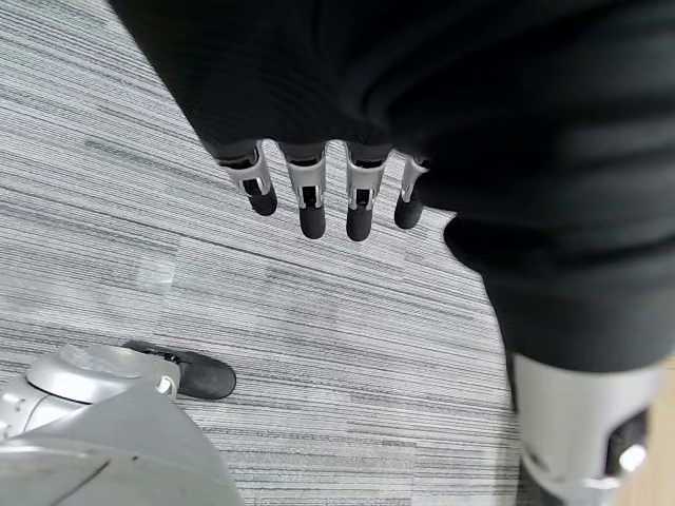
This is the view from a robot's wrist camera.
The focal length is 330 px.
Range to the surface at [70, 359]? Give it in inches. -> 10.9in from the camera.
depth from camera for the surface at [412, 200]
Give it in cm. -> It's 15.6cm away.
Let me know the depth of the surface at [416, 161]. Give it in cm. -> About 11.5cm from the camera.
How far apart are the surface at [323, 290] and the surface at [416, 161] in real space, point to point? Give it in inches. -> I get 20.0in.
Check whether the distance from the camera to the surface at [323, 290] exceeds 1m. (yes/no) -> no
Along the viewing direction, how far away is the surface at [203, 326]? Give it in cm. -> The depth is 52.7cm.
